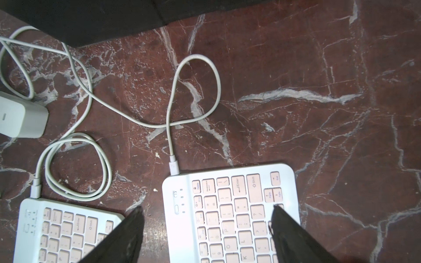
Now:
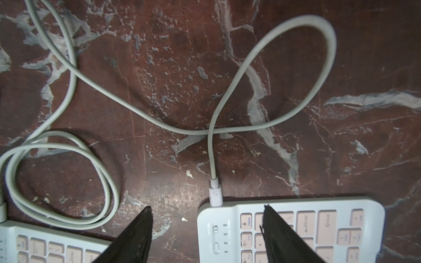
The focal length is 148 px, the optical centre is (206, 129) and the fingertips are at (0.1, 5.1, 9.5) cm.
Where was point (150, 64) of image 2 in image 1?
[133, 88]
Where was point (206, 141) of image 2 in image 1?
[166, 131]
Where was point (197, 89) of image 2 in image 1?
[160, 100]
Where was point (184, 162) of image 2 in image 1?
[154, 147]
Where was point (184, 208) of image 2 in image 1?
[155, 181]
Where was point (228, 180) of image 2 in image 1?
[183, 157]
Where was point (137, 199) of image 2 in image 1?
[124, 176]
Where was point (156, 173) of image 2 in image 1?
[136, 156]
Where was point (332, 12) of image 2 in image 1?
[232, 49]
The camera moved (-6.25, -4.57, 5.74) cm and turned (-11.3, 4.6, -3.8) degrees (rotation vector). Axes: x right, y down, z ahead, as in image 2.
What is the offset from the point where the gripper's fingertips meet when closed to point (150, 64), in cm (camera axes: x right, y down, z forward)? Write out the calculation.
Match in image 1: (133, 88)
Lens distortion: small
Without the rotation = (133, 88) rotated by (11.3, -4.6, 3.8) degrees = (115, 45)
Disparity in x = 115 - 150 = -35 px
Pixels from centre = 115 - 206 = -91 px
Depth = (focal length * move right - pixels from centre * move ahead) / disparity = (148 * (-6.25) - (-91) * 5.74) / (-35) = (-925 - (-522.34)) / (-35) = -402.66 / (-35) = 11.5 cm
Right of the camera ≈ -4.3 cm
Down from the camera ≈ -4.7 cm
From the fingertips = (right, down, depth) - fingertips = (-4.3, -4.7, 11.5) - (0.1, 5.1, 9.5) = (-4.4, -9.8, 2.0) cm
Would closing now pinch that exact spot? no
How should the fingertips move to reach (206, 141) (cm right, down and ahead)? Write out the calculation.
Match in image 1: (166, 131)
Lens distortion: small
Without the rotation = (166, 131) rotated by (11.3, -4.6, 3.8) degrees = (153, 98)
Disparity in x = 153 - 206 = -53 px
Pixels from centre = 153 - 206 = -53 px
Depth = (focal length * move right - pixels from centre * move ahead) / disparity = (148 * (-6.25) - (-53) * 5.74) / (-53) = (-925 - (-304.22)) / (-53) = -620.78 / (-53) = 11.7 cm
Right of the camera = (x - centre x) * depth / focal length = (206 - 206) * 11.7 / 148 = 0.0 cm
Down from the camera = (y - centre y) * depth / focal length = (141 - 129) * 11.7 / 148 = 0.9 cm
From the fingertips = (right, down, depth) - fingertips = (0.0, 0.9, 11.7) - (0.1, 5.1, 9.5) = (-0.1, -4.2, 2.2) cm
Would closing now pinch that exact spot? no
